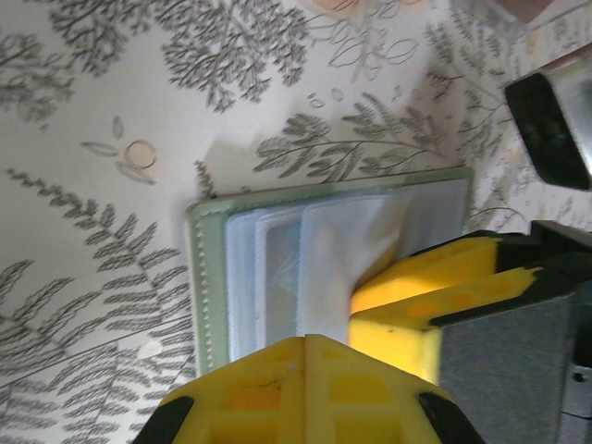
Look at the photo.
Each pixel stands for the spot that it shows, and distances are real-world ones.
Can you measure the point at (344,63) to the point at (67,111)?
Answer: 0.090 m
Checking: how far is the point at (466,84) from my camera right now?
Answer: 0.180 m
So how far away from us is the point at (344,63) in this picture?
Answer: 0.130 m
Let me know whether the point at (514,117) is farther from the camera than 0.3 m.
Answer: no
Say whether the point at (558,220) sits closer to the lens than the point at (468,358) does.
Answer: no
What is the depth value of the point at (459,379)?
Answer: 0.103 m
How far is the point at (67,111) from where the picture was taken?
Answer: 0.083 m
